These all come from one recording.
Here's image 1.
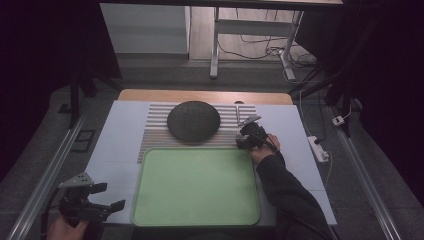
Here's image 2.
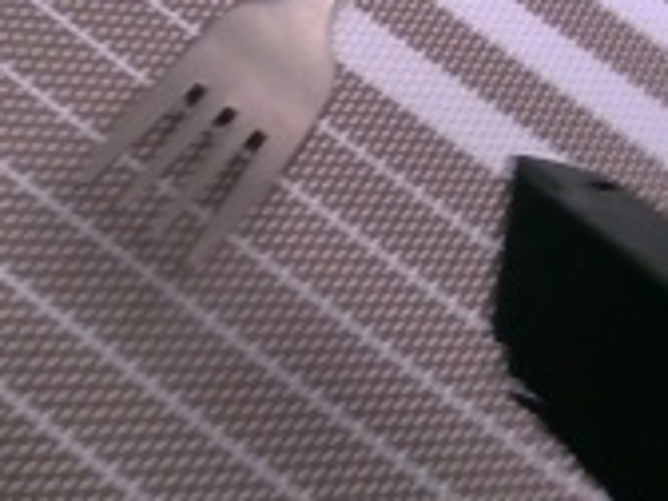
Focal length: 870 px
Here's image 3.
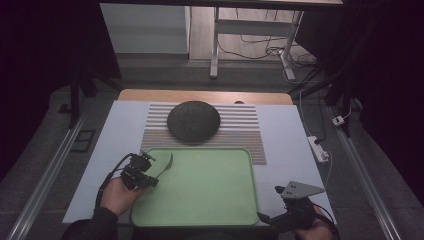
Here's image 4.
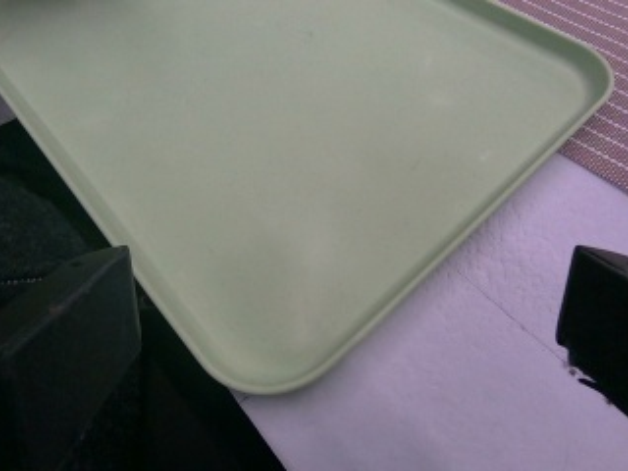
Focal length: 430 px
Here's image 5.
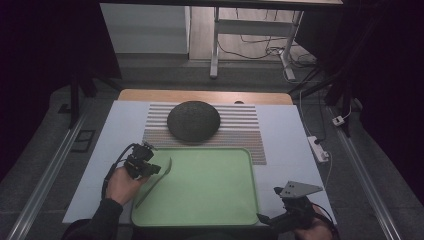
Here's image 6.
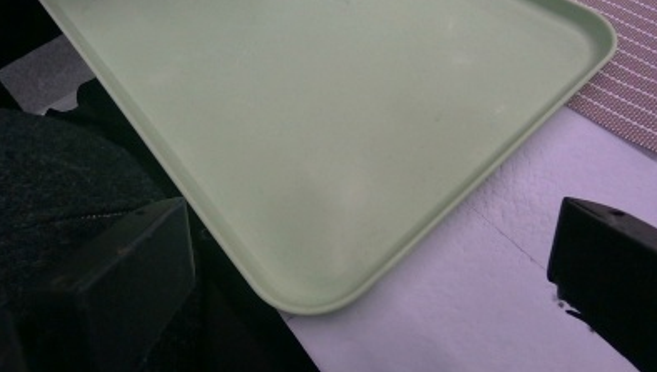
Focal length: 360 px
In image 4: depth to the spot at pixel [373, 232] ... 20 cm.
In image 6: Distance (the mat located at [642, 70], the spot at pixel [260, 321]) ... 27 cm.
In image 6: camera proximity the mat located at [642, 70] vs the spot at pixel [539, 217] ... The spot at pixel [539, 217].
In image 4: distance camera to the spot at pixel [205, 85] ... 26 cm.
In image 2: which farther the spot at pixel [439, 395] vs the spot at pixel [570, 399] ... The spot at pixel [439, 395].
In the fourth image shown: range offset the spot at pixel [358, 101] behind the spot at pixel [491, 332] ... 7 cm.
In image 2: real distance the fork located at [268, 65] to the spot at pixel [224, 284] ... 4 cm.
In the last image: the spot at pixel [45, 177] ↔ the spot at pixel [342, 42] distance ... 20 cm.
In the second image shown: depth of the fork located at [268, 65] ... 14 cm.
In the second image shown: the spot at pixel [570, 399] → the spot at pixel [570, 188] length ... 2 cm.
